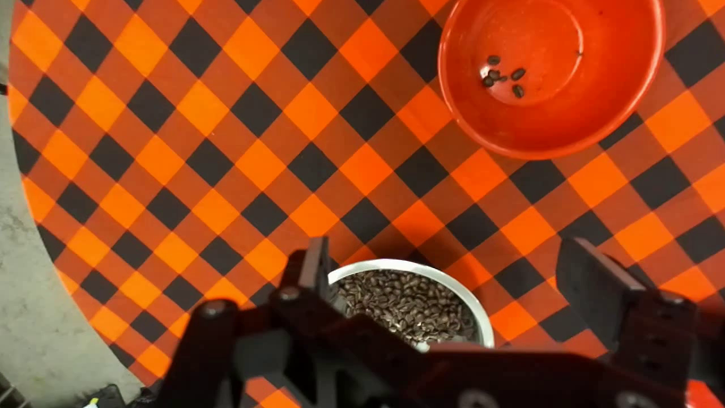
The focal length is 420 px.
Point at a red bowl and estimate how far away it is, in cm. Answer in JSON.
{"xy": [585, 44], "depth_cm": 35.0}
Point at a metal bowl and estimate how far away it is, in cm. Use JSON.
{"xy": [396, 265], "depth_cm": 38.1}
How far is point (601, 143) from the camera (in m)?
0.39
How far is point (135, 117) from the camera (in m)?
0.44
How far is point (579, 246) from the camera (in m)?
0.15
